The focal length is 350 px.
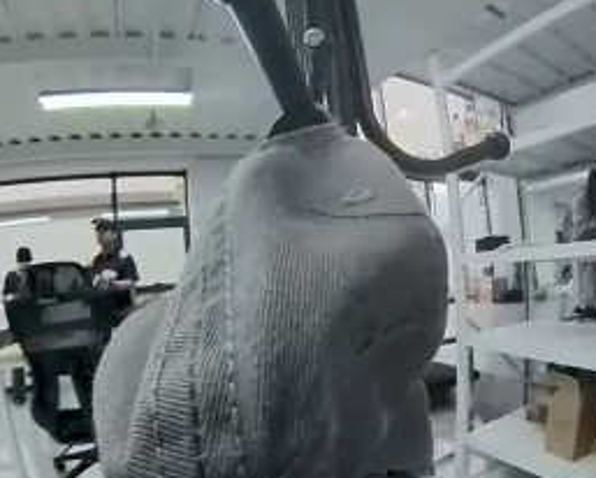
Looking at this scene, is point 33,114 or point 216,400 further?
point 33,114

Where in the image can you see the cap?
[279,356]

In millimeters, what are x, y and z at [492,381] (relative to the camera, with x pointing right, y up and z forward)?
(1111, -766, 1722)

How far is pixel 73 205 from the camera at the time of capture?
3670 millimetres

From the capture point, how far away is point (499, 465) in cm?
132.3

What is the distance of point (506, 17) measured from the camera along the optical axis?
2336 millimetres

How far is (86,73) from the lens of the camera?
256.6 cm

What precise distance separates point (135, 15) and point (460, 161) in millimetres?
2652

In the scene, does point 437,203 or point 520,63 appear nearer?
point 520,63

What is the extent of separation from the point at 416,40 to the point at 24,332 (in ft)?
10.395

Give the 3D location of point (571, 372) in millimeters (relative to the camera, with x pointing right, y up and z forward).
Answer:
(985, -434, 1010)

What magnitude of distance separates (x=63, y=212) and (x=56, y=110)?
1.197m

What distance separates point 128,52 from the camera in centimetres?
228.7

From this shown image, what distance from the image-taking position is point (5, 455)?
5.301ft

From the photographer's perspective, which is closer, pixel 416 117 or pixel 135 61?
pixel 135 61

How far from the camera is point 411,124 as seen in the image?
4.696 meters

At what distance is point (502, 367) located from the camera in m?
1.655

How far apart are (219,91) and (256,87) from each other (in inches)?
13.94
